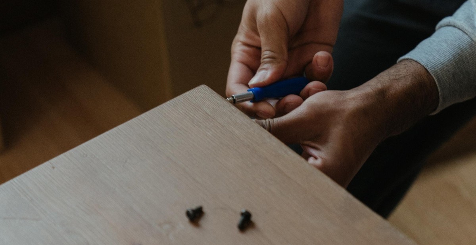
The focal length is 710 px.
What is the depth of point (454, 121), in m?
0.893
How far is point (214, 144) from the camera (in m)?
0.590
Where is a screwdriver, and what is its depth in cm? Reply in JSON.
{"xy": [271, 90], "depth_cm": 76.3}
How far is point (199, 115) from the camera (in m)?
0.608
